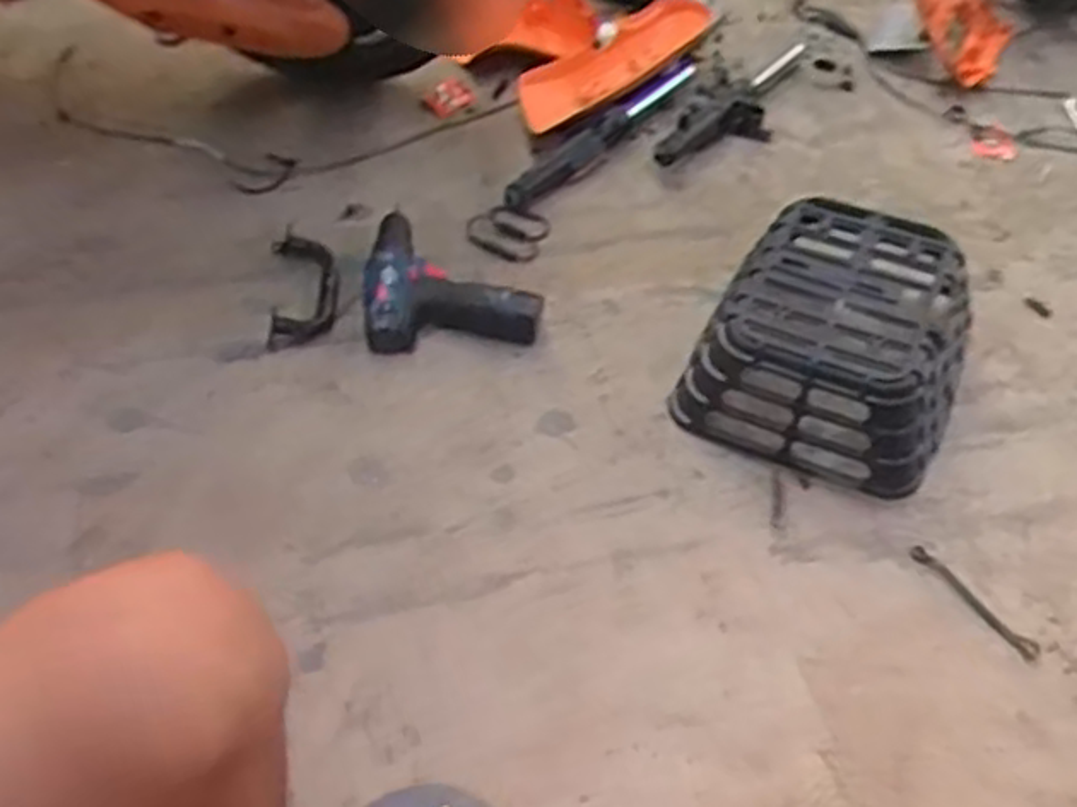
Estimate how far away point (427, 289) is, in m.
1.050
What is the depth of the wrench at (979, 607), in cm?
93.4
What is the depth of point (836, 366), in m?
0.972
